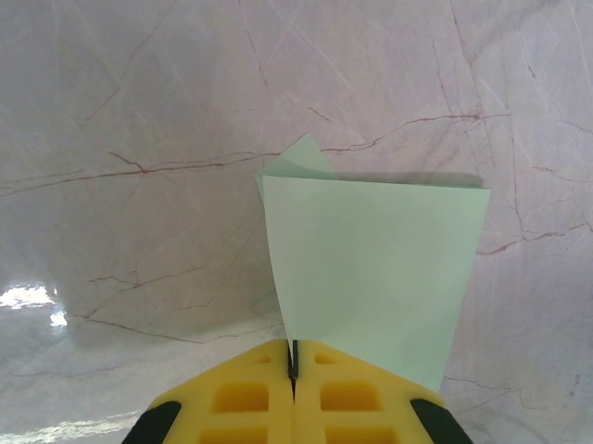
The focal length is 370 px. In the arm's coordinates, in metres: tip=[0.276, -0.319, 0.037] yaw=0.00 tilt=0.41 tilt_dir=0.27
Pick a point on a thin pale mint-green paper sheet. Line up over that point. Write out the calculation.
Thin pale mint-green paper sheet: pixel (374, 267)
Where the gripper would land: (269, 321)
Error right in the image ≈ 0.033 m
Error up in the image ≈ 0.013 m
Image right, in the arm's axes = (cos(yaw), sin(yaw)) = (cos(0.00), sin(0.00)) = (1.000, 0.000)
Image up, in the arm's axes = (-sin(yaw), cos(yaw)) = (0.000, 1.000)
Move = error right · image right + error up · image up = 0.033 · (1.000, 0.000) + 0.013 · (0.000, 1.000) = (0.033, 0.013) m
Goal = tip + move = (0.276, -0.319) + (0.033, 0.013) = (0.309, -0.306) m
Distance to move = √(0.033² + 0.013²) = 0.035 m
Lined up to begin with (within 0.02 m)? 0.035 ≥ 0.02, so no
